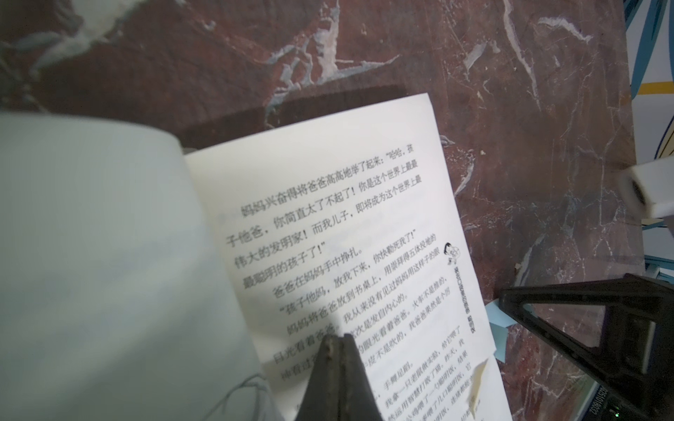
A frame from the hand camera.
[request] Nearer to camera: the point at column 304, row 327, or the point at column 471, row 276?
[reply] point at column 304, row 327
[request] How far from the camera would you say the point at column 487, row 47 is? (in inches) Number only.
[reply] 7.1
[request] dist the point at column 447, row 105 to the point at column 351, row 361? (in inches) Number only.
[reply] 6.2
